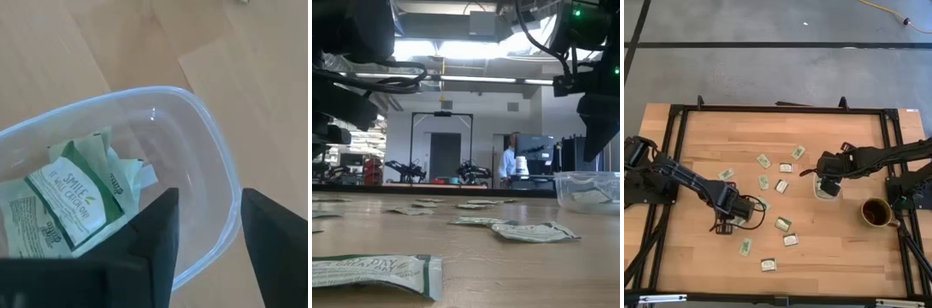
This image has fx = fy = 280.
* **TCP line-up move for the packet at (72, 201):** left: 69 millimeters, down: 19 millimeters
